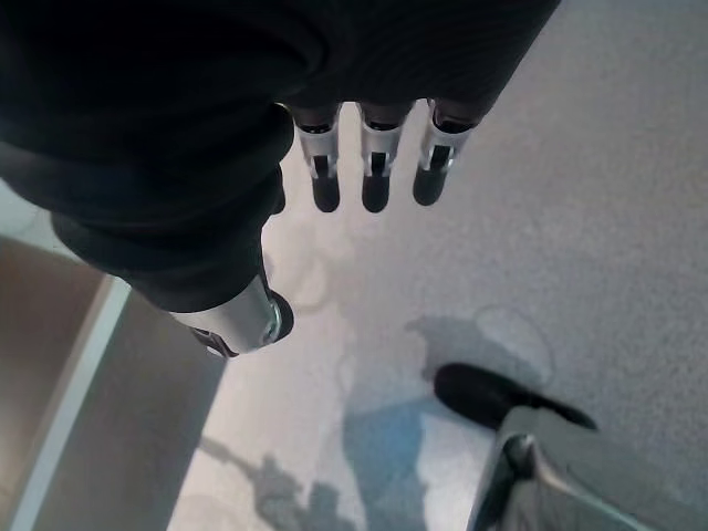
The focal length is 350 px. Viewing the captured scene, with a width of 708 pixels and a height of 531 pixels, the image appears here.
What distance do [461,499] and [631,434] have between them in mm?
210

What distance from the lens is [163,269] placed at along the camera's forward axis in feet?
0.235

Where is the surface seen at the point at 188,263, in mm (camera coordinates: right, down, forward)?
(-31, -4, 74)

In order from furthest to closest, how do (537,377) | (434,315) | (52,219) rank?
(434,315) → (537,377) → (52,219)

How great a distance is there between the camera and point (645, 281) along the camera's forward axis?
0.431 meters

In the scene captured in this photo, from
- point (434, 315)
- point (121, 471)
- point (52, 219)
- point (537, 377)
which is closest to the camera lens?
point (52, 219)

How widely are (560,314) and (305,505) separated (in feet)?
1.417

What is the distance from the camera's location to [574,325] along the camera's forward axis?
1.462ft

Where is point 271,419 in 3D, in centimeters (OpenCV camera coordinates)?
(-10.1, 21.5, 54.3)

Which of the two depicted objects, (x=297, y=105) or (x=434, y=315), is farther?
(x=434, y=315)

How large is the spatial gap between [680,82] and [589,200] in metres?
0.209

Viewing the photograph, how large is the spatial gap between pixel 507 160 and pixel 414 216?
0.515 ft

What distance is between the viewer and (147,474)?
58.0 cm

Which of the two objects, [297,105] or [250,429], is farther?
[250,429]

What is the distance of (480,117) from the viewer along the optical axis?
11.2cm

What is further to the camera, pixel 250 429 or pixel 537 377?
pixel 250 429

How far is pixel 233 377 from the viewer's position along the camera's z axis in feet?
1.914

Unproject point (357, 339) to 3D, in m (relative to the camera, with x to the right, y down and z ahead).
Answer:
(0.033, 0.088, 0.533)

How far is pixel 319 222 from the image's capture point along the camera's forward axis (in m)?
0.616

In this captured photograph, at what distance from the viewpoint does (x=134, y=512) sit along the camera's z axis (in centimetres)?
56.9

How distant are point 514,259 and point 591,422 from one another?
21.8 centimetres

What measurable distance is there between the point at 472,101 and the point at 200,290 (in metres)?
0.077

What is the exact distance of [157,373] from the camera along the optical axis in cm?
63.1
